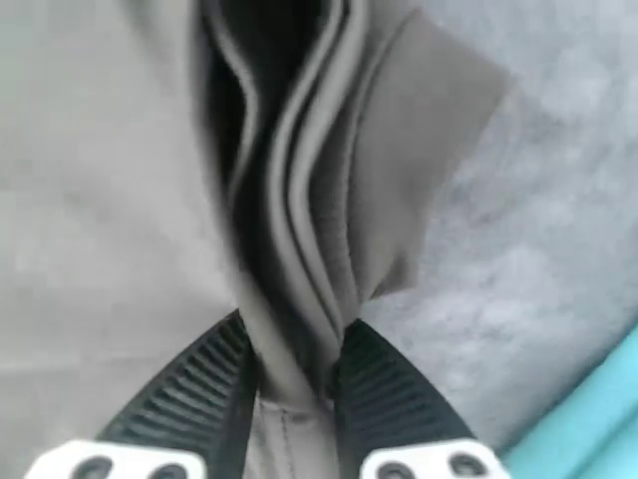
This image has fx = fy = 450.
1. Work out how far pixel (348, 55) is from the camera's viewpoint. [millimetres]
92 millimetres
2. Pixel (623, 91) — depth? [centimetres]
10.0 centimetres
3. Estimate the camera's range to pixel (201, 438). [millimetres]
82 millimetres
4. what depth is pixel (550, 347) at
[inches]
5.5 inches
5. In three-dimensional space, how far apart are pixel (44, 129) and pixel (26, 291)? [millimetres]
49 millimetres
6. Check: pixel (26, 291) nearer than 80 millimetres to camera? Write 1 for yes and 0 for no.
0
